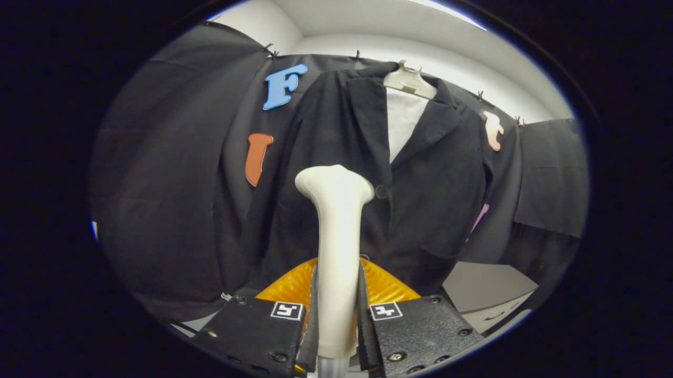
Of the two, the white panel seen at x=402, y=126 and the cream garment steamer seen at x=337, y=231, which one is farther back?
the white panel
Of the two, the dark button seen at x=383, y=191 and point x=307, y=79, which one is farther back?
point x=307, y=79
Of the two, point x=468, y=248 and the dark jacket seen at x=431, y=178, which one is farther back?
point x=468, y=248
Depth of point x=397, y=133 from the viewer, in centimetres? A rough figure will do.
26 centimetres
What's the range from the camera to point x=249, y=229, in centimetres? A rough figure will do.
27 centimetres
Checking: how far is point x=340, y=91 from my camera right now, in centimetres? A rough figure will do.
27 centimetres
